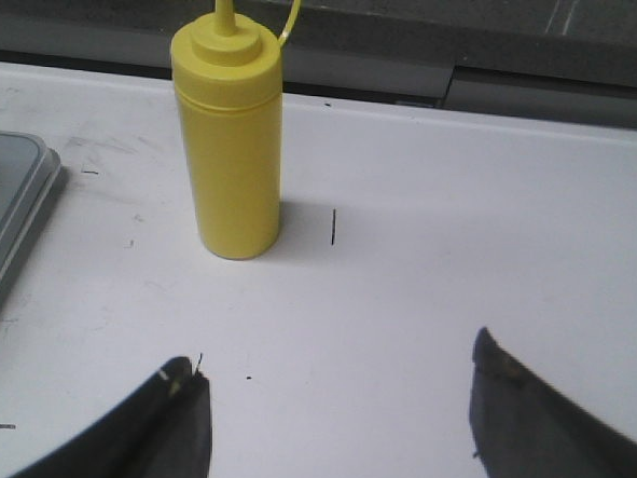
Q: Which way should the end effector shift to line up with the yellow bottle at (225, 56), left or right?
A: left
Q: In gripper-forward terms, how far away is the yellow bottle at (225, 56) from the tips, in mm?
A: 196 millimetres
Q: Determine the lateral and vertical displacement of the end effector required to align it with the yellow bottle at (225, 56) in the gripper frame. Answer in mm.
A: left by 57 millimetres, then up by 66 millimetres
